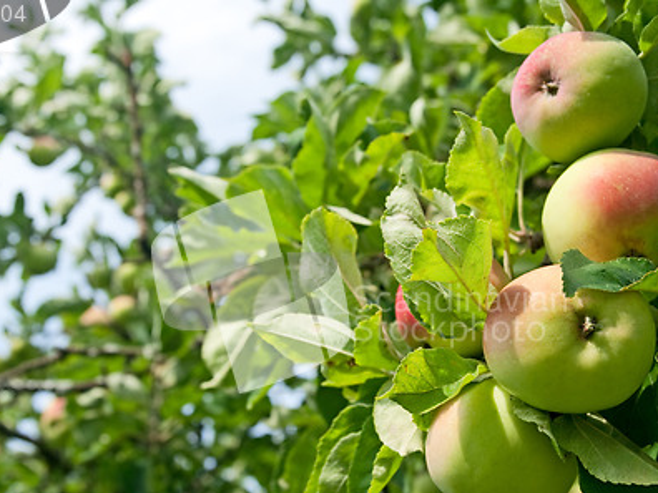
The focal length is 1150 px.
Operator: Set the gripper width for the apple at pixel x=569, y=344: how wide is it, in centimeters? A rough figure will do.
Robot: 7 cm
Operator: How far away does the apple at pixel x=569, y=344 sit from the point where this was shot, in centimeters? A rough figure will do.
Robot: 48 cm
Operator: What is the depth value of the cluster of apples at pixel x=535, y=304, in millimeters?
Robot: 489 mm
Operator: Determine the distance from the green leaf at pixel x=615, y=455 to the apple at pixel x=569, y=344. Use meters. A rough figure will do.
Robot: 0.05 m
